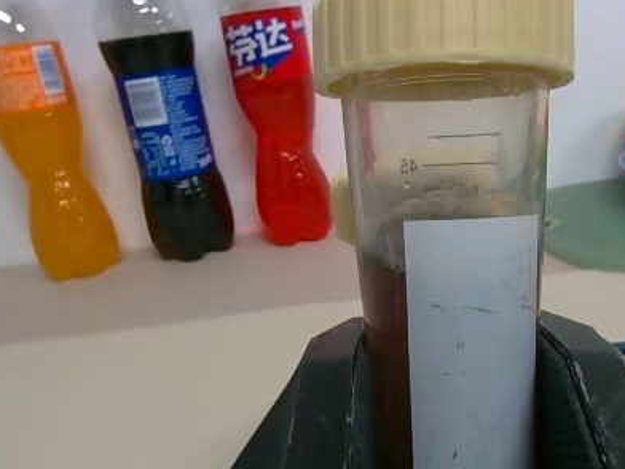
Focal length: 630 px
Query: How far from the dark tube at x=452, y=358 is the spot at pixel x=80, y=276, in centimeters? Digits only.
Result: 49.0
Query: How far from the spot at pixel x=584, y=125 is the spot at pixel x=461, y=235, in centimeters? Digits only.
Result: 51.0
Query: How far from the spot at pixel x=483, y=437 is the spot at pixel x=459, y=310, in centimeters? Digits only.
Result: 1.6
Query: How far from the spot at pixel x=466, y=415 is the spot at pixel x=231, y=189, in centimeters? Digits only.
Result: 48.4
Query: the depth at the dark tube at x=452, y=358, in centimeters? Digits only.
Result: 7.4
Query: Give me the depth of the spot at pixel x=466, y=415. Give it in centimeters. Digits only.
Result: 7.4
